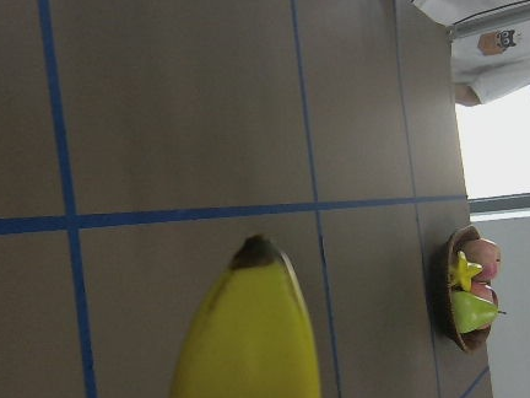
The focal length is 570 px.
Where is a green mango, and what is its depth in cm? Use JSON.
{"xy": [472, 312], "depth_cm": 103.2}
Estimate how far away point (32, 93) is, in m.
0.389
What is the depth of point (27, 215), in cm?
37.6
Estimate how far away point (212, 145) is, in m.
0.550
